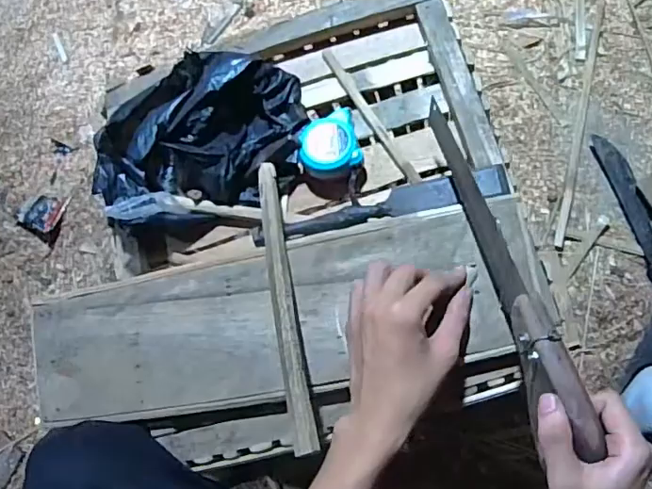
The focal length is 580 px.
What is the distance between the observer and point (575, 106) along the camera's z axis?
90.4cm

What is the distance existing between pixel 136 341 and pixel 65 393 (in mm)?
101

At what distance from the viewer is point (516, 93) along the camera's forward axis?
3.072ft

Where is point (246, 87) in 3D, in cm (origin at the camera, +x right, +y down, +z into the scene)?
(-8.2, -15.0, 55.0)

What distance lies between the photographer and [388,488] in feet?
2.73

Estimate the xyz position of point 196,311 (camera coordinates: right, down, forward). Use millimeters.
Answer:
(-119, 59, 519)

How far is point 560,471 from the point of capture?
32.5 centimetres

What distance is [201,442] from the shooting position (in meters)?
0.51

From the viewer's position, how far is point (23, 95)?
3.798 ft

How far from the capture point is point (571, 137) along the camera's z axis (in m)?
0.89

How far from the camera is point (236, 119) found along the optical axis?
0.56m

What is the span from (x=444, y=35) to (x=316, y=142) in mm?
169

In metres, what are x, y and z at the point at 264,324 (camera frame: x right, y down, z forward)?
(-0.054, 0.067, 0.497)

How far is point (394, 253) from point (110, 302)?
0.919ft

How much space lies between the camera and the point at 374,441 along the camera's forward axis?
15.60 inches
